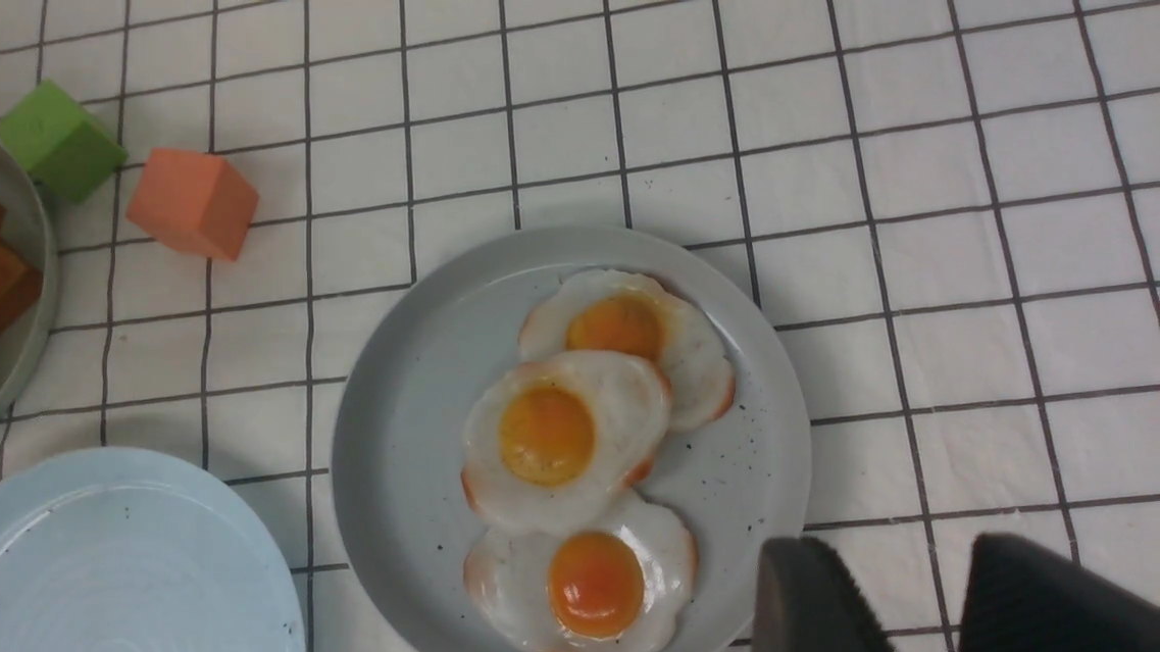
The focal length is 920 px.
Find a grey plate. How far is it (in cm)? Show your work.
Position in the image: (732, 475)
Edges: (332, 464), (809, 464)
Apparent size = 809 - 332 = 477 px
Physical size ≈ 18.6 cm
Depth = focal length * physical size / apparent size = 920 * 18.6 / 477 = 35.9 cm
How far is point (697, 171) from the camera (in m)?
0.40
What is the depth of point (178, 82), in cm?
45.9
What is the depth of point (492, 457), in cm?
36.2
